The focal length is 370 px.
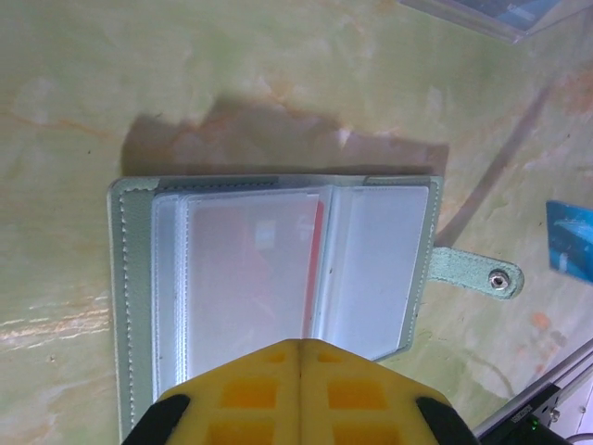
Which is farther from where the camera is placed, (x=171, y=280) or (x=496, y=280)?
(x=496, y=280)

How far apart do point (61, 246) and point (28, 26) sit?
0.057m

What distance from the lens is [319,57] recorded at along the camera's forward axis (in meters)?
0.136

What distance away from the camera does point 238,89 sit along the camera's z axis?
4.79 inches

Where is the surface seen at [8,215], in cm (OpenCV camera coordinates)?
(-7.6, -0.2, 9.5)

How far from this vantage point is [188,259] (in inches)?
4.58

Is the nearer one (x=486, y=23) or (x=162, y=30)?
(x=162, y=30)

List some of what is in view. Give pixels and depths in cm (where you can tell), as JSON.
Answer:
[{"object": "blue card", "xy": [570, 236]}, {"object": "card holder", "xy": [134, 278], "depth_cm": 11.2}, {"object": "table", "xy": [277, 56], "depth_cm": 12.7}, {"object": "red-orange card", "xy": [316, 241], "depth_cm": 14.7}]

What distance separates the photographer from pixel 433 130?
186 mm

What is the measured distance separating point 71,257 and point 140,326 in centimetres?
3.0

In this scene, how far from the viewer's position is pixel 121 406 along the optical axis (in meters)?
0.127

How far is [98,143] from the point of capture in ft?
0.336

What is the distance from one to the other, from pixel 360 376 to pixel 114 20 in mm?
108

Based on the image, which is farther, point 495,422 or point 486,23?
point 495,422

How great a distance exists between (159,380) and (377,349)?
116mm

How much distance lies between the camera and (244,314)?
135 millimetres

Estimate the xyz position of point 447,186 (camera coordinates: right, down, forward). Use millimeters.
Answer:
(87, -20, 207)

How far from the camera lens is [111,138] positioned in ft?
0.341
